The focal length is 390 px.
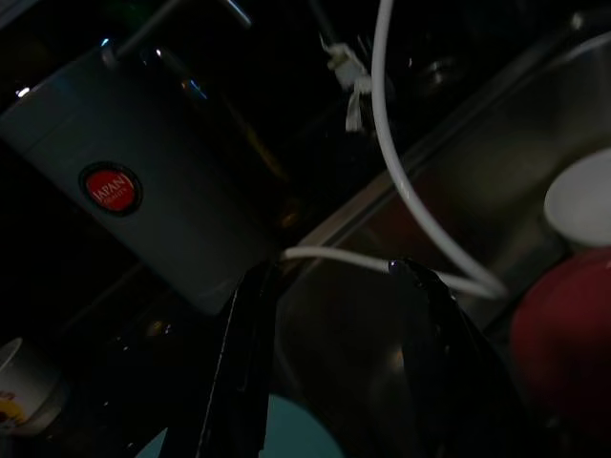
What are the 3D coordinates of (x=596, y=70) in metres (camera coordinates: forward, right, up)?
(0.438, 0.321, 0.175)

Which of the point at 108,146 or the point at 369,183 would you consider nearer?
the point at 108,146

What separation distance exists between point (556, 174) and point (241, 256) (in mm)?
398

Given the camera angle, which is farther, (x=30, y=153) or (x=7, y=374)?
(x=7, y=374)

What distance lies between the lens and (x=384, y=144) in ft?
1.011

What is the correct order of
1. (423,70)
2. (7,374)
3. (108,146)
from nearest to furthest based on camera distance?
(108,146) → (7,374) → (423,70)

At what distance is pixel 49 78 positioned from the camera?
10.68 inches

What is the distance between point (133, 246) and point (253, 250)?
0.346 ft

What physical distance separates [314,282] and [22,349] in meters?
0.312

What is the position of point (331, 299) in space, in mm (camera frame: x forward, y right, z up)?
(407, 22, -76)

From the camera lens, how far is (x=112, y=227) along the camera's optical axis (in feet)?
1.068

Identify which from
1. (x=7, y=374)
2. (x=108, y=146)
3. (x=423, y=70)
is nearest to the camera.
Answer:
(x=108, y=146)

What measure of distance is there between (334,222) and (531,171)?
25.1 centimetres

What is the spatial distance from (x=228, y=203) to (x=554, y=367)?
0.316 meters

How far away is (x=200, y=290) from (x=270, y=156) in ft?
0.505

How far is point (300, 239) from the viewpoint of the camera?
0.422 m

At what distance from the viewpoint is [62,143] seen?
285mm

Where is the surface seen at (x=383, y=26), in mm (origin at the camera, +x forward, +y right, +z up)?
(318, 60, 163)

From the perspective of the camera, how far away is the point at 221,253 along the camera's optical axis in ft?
1.148

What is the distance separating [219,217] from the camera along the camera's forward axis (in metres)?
0.345

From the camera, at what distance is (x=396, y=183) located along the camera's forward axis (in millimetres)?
303

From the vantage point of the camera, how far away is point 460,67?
19.01 inches
